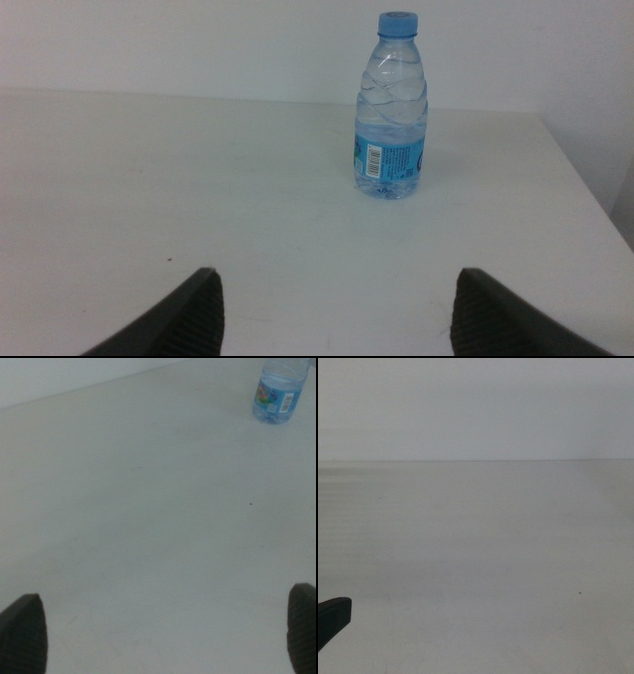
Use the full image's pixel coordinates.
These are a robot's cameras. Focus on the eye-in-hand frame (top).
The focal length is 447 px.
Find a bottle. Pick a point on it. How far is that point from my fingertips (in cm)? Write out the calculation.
Where the fingertips would meet: pixel (342, 296), depth ≈ 11.9 cm
Bottle: pixel (390, 107), depth ≈ 37.7 cm
Ahead = object depth − fingertip depth = 37.7 − 11.9 = 25.8 cm
Right of the fingertips ≈ 5.5 cm
Down from the fingertips ≈ -9.1 cm
Total distance = √(ahead² + right² + down²) = √(25.8² + 5.5² + (-9.1)²) = 27.9 cm
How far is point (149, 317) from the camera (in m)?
0.088
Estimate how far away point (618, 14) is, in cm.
53.4
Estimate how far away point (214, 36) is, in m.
0.619
